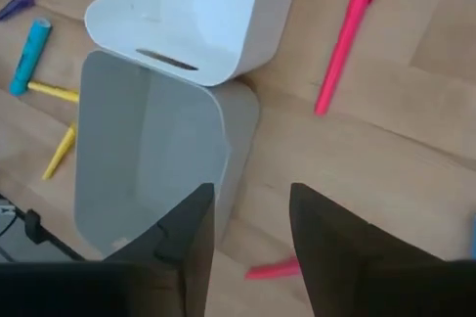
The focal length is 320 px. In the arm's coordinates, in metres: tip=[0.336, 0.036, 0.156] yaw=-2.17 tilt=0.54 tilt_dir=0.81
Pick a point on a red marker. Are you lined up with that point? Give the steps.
Red marker: at (351, 37)
Spot straight below the gripper: (348, 117)
Gap right in the picture ≈ -0.003 m
Gap up in the picture ≈ 0.060 m
Picture right, in the arm's axes = (cos(yaw), sin(yaw)) = (cos(-2.17), sin(-2.17)) = (-0.564, -0.826)
Picture up, in the arm's axes = (-sin(yaw), cos(yaw)) = (0.826, -0.564)
Move = gap right × picture right + gap up × picture up = -0.003 × (-0.564, -0.826) + 0.060 × (0.826, -0.564) = (0.051, -0.031) m
Target = tip + move = (0.336, 0.036) + (0.051, -0.031) = (0.387, 0.005) m
Distance to move = √(0.051² + (-0.031)²) = 0.060 m
Lined up (within 0.02 m)? 0.060 ≥ 0.02, so no
